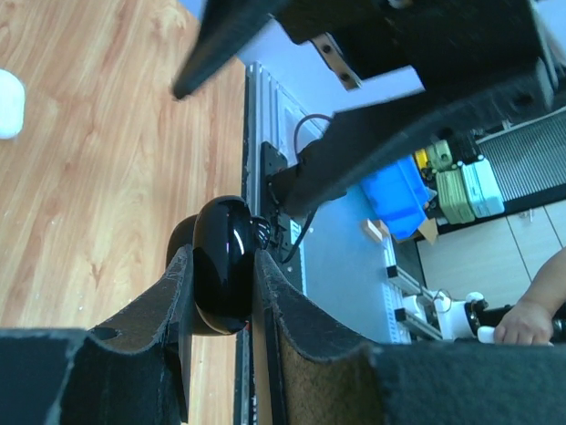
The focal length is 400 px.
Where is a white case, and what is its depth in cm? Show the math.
Location: (484, 192)
Endpoints: (475, 163), (490, 215)
Apparent size = √((490 − 475)² + (215 − 163)²) = 54 px
Physical size ≈ 52.8 cm
Distance = focal length × physical size ÷ apparent size = 400 × 52.8 ÷ 54 = 391.1 cm
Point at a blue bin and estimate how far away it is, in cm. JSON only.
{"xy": [395, 190], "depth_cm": 99.5}
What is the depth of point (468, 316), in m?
1.046
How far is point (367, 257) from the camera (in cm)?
91.3
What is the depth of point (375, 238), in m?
0.978
